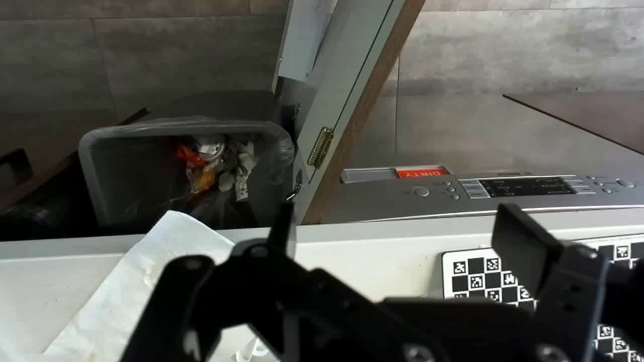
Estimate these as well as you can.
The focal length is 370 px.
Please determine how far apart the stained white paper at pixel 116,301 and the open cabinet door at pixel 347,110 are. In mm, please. About 363 millimetres apart.
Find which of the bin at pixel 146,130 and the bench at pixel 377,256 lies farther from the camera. The bin, by depth.
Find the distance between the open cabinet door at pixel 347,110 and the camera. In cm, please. It's about 47 centimetres away.
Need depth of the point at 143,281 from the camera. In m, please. Its depth is about 0.43 metres.
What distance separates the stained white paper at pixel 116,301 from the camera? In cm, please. Roughly 44 centimetres.
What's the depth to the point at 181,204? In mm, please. Estimated at 916 millimetres.
